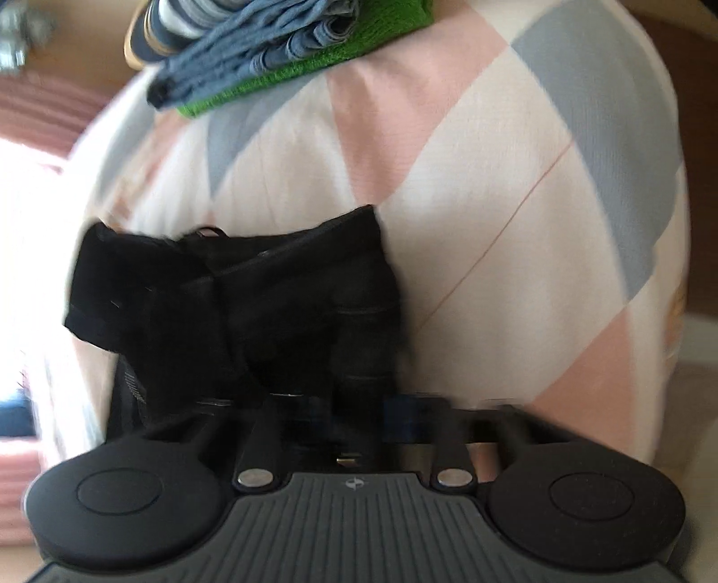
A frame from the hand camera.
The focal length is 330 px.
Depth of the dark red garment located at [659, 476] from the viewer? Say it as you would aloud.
Can't see any dark red garment
